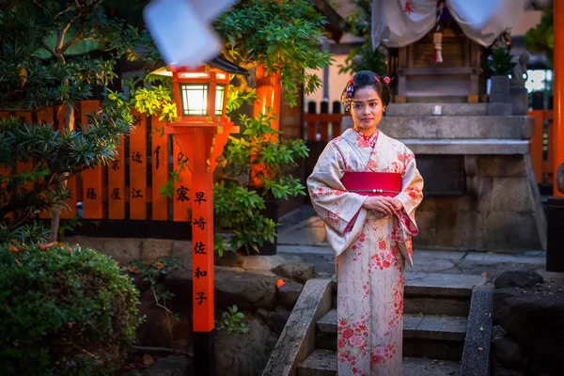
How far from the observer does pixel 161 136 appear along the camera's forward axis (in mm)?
8414

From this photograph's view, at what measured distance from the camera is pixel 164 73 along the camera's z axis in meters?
7.09

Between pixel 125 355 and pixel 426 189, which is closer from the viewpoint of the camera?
pixel 125 355

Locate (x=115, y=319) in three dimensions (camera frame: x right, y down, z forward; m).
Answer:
(-1.15, 0.90, 5.00)

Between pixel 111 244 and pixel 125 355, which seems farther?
pixel 111 244

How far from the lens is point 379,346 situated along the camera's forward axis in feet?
18.1

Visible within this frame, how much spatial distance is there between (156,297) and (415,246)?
13.2 ft

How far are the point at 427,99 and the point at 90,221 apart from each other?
215 inches

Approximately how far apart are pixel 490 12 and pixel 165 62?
3699 millimetres

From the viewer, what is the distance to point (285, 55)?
7.77 metres

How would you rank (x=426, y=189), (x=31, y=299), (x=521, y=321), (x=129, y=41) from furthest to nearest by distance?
(x=426, y=189)
(x=129, y=41)
(x=521, y=321)
(x=31, y=299)

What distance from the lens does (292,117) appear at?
1371cm

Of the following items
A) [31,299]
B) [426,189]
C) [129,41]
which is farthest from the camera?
[426,189]

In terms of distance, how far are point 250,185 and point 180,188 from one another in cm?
84

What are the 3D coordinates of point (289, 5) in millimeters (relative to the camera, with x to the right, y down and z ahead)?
(89, -2038, 8086)

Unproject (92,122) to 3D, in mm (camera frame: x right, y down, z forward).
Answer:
(-1921, -662, 7355)

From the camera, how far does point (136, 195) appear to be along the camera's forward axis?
8.66m

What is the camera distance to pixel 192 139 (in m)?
6.76

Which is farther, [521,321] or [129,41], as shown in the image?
[129,41]

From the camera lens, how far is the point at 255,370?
7.46 meters

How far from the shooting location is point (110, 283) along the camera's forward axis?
5.00 meters

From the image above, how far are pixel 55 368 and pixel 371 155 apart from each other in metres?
2.70

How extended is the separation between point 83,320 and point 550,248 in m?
5.46
